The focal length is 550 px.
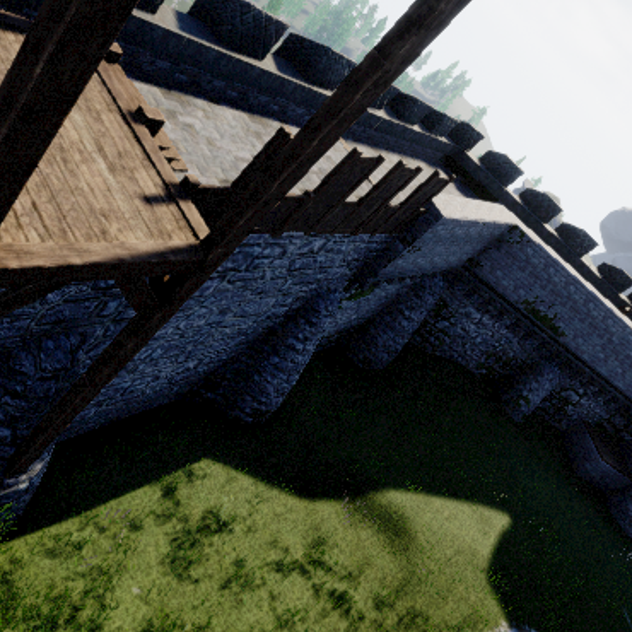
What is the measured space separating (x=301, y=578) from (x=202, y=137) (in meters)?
11.2

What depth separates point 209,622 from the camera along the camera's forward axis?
12.1m

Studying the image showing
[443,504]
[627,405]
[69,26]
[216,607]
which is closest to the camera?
[69,26]

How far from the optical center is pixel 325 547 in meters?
16.1

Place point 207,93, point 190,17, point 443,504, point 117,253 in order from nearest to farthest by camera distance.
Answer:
point 117,253 < point 190,17 < point 207,93 < point 443,504

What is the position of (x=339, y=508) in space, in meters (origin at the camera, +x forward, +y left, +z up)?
(17.62, -0.70, -5.82)

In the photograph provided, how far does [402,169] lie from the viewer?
35.3 feet

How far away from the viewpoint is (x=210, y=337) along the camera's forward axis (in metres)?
13.4

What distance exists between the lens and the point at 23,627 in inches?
387

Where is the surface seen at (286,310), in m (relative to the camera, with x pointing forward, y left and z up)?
(15.08, 0.83, 0.24)

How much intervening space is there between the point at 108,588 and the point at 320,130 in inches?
402

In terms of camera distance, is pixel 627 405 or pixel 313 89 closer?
pixel 313 89

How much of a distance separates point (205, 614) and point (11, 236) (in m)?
10.3

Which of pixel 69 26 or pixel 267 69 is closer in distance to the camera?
pixel 69 26

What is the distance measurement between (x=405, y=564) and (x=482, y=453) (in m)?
7.87

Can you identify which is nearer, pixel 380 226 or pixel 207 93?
pixel 207 93

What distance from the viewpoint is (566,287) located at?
22.9m

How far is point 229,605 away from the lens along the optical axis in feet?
42.1

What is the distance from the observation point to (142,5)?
28.3 ft

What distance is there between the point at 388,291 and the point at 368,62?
15898 millimetres

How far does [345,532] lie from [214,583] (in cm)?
509

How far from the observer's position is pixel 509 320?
24.8 m

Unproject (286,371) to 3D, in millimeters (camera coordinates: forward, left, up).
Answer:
(16580, 903, -1561)
